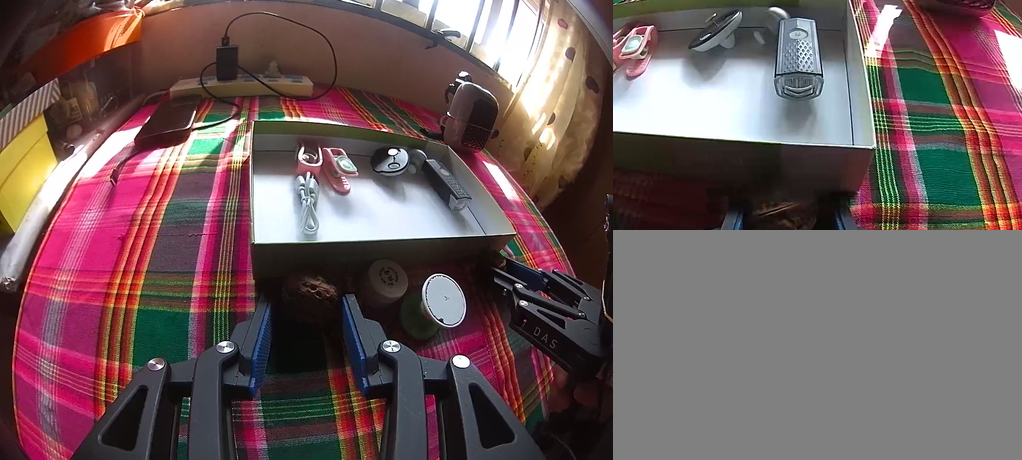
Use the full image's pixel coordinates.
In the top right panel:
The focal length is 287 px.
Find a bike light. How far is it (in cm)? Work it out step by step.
Position in the image: (798, 58)
Endpoints: (776, 58), (820, 58)
Size in the image = 820 - 776 = 44 px
Real size ≈ 2.6 cm
Depth = focal length × real size / size in the image = 287 × 2.6 / 44 = 17.0 cm
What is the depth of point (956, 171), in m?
0.14
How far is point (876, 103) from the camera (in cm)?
17.3
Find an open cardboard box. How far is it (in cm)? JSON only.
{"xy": [695, 144], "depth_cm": 11.4}
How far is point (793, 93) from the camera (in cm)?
16.5
